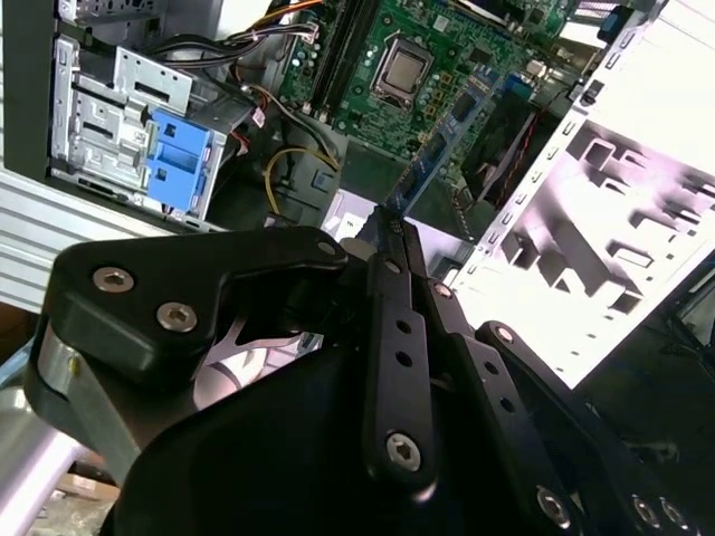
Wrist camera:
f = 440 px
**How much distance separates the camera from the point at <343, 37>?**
45.5cm

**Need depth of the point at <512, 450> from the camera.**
7.4cm

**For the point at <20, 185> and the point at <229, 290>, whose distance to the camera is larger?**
The point at <20, 185>

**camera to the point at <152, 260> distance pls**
8.5cm

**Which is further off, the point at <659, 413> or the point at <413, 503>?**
The point at <659, 413>

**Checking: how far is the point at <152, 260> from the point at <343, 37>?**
43.8cm

